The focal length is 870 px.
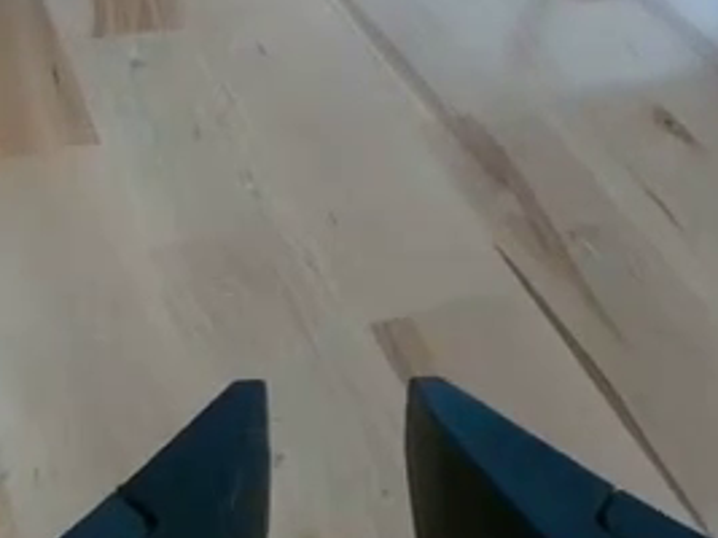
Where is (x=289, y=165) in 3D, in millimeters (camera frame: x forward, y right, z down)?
(242, -20, -28)

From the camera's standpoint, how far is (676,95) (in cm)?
29.7

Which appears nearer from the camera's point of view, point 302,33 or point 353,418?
point 353,418

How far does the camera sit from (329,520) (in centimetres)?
17.4

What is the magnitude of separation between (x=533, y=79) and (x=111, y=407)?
178mm

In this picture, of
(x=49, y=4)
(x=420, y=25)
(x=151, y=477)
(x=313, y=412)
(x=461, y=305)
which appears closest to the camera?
(x=151, y=477)

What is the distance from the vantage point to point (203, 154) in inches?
9.40

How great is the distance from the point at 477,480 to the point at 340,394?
0.376 feet

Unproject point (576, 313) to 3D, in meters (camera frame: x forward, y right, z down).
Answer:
(0.224, 0.053, 0.011)

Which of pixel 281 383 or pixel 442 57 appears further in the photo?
pixel 442 57

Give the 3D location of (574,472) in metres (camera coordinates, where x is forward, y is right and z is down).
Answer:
(0.081, 0.019, 0.018)

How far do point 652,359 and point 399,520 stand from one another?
0.079 meters

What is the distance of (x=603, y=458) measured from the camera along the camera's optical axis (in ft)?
0.642

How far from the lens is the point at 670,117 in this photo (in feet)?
0.946

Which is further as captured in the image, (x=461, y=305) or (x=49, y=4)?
(x=49, y=4)

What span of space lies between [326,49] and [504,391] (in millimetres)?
133

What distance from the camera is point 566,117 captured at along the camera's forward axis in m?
0.279

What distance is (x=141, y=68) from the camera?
261 mm

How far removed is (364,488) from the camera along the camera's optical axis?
7.09 inches

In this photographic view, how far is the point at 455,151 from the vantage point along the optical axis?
0.258 meters

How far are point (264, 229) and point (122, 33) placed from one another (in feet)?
0.308

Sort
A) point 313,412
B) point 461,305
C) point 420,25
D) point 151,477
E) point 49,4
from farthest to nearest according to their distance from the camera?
point 420,25
point 49,4
point 461,305
point 313,412
point 151,477

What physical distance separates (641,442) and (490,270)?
56 millimetres
